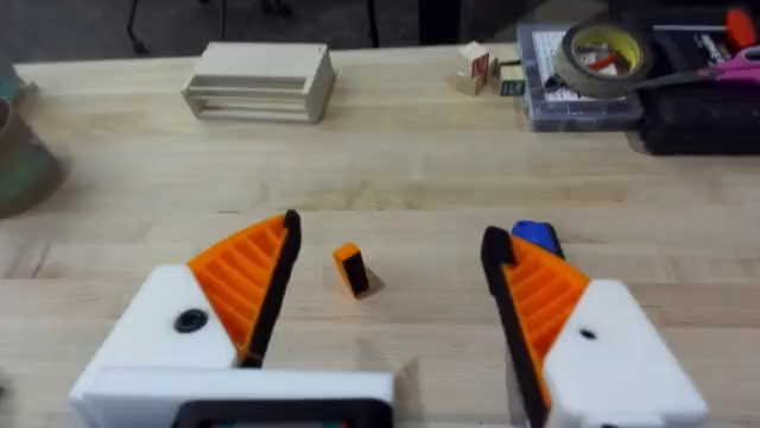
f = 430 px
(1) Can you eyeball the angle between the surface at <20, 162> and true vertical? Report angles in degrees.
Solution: 5
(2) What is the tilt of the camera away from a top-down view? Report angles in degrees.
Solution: 34
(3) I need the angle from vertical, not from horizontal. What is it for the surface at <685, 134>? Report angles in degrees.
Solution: 3
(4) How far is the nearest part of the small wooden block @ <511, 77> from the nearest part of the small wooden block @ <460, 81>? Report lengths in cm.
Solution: 2
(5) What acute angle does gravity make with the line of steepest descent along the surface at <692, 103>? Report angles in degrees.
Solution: 80
